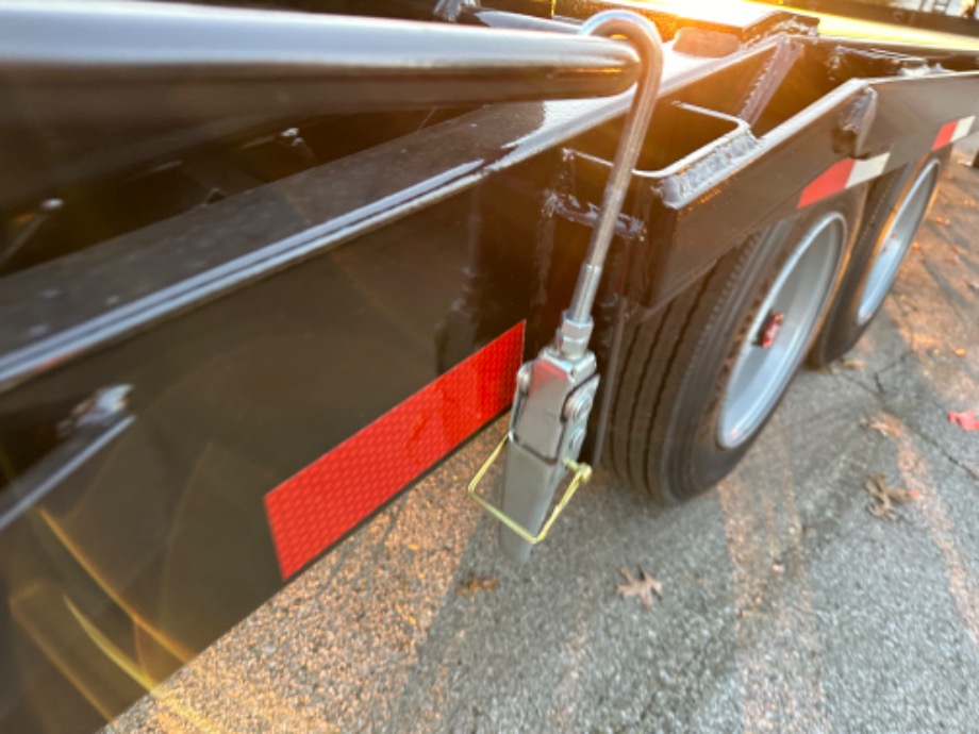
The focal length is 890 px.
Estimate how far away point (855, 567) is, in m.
1.436
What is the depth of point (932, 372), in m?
1.975
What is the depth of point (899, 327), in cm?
215.3
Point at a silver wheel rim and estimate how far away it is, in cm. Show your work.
Location: (791, 335)
Opposite edges: (725, 448), (838, 214)
Size in pixels = sqrt((838 - 725)**2 + (448 - 214)**2) = 260 px
True size ~ 45.2 cm
Distance = focal length * true size / size in pixels = 890 * 45.2 / 260 = 154.7 cm
